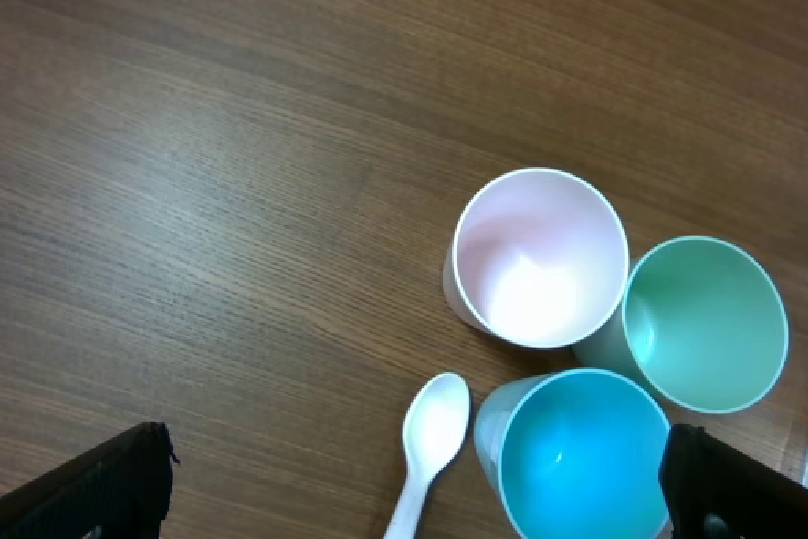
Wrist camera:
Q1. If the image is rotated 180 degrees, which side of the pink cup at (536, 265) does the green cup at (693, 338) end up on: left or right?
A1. left

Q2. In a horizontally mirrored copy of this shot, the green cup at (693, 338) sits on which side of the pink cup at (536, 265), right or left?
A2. left

